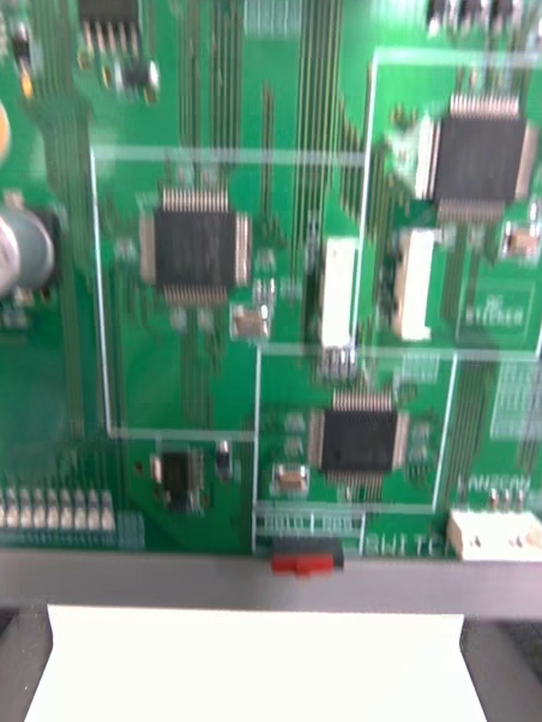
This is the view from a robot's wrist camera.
Let me know the depth of point (x=471, y=614). I need it in cm. Round it. Return JSON.

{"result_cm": 7}

How far does point (x=109, y=656) lie from the point of view of this shot (cm)? Round it. Return JSON.

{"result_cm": 24}

Distance of the board at (x=269, y=281) from the lens (cm)? Round it. Return JSON.

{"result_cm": 6}

Give the 3D distance separating point (x=420, y=500) and the board at (x=269, y=281). I need it in cm. Round it. Return JSON.

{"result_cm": 4}

